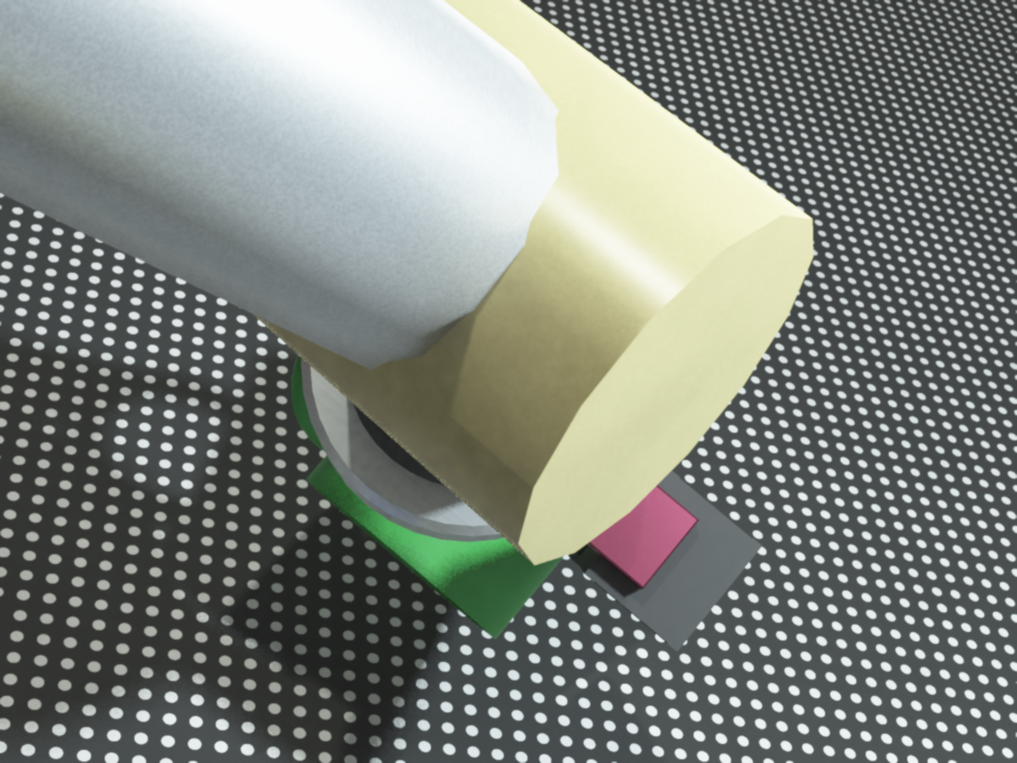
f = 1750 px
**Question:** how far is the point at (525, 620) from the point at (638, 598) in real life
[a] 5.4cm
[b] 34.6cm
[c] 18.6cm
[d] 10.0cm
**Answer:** c

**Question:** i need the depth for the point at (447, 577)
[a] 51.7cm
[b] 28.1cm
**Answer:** a

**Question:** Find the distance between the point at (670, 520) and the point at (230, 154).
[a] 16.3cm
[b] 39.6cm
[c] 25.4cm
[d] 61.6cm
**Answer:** c

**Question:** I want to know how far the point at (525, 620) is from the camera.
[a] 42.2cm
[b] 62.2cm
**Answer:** b

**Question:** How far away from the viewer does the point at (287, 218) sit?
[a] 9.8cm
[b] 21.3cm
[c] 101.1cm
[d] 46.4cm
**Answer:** b

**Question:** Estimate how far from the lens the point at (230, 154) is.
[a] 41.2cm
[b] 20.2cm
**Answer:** b

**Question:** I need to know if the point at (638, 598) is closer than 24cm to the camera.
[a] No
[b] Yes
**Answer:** a

